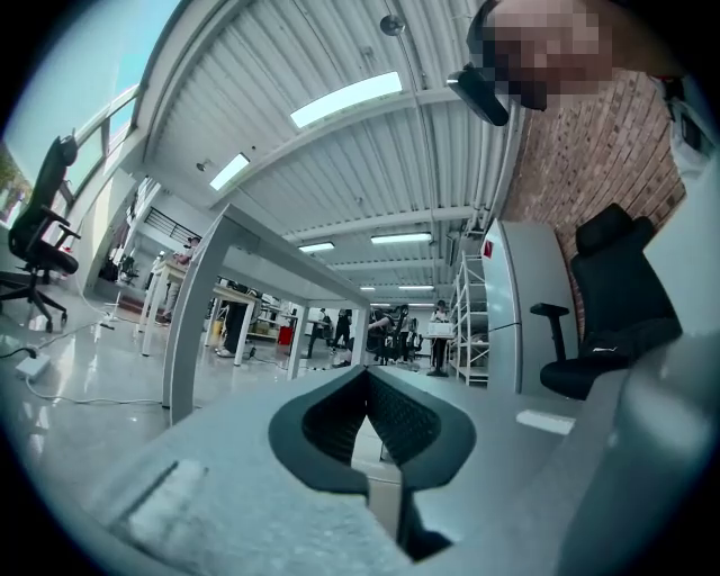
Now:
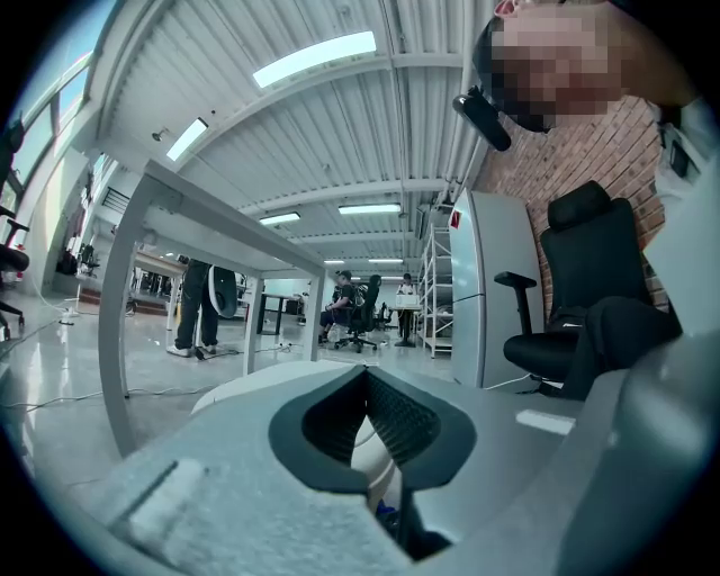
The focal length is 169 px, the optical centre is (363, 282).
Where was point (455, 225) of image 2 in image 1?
[487, 254]
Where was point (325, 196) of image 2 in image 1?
[358, 227]
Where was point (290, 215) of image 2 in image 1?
[325, 244]
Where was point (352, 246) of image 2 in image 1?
[383, 274]
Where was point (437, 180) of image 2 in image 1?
[465, 208]
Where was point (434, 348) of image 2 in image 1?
[469, 378]
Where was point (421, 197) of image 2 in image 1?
[450, 225]
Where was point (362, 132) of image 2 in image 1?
[392, 166]
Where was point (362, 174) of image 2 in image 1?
[393, 206]
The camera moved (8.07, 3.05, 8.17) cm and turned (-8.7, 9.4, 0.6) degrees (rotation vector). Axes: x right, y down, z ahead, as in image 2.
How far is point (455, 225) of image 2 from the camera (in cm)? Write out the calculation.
Match in image 1: (487, 254)
Lens distortion: too large to triangulate
Depth ~ 136.1 cm
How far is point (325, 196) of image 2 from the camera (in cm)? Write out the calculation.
Match in image 1: (358, 227)
Lens distortion: too large to triangulate
Depth ~ 305.7 cm
